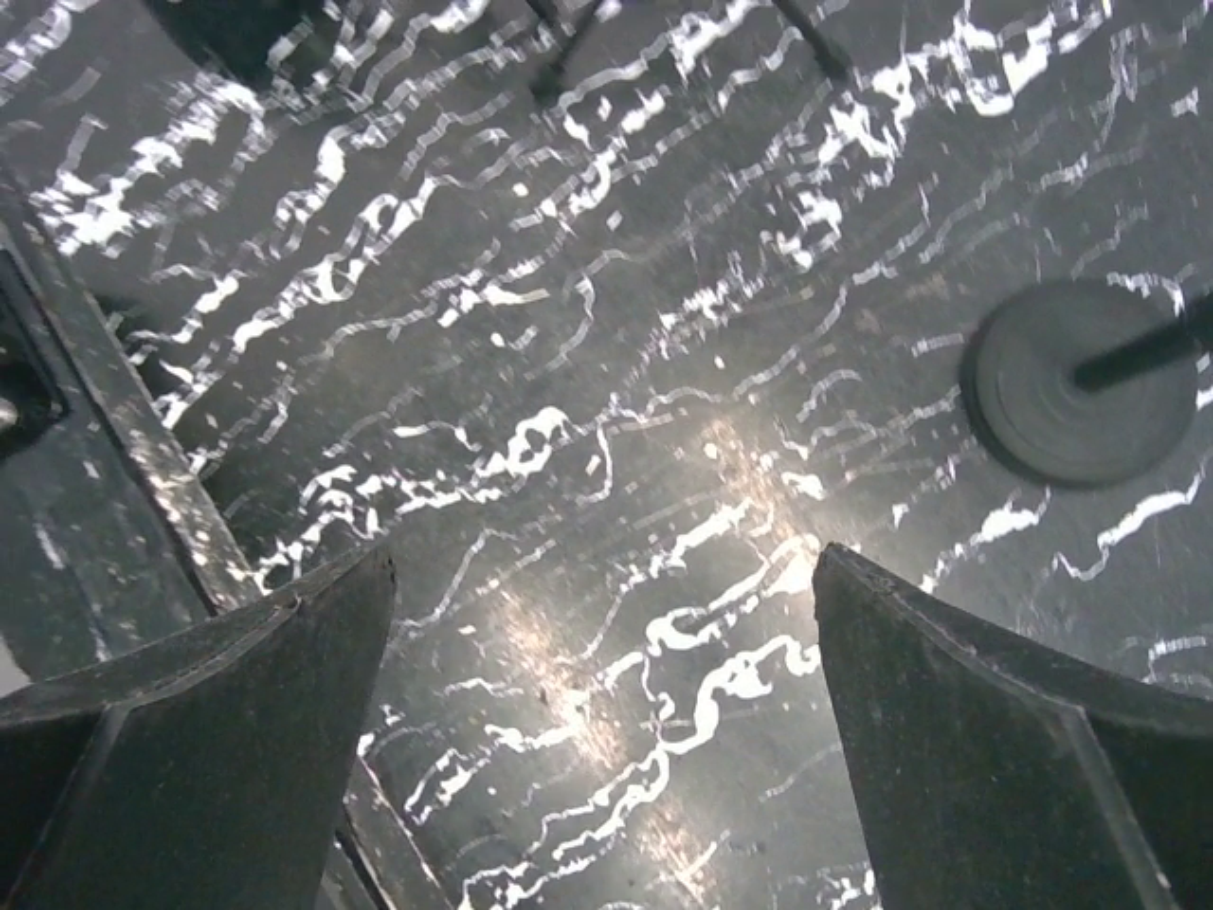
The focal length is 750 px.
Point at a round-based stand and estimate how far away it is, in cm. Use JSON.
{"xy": [1064, 435], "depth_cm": 36.7}
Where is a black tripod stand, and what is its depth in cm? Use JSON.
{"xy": [550, 84], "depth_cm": 44.0}
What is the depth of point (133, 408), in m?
0.456
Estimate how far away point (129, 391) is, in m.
0.457
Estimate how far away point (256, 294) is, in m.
0.450
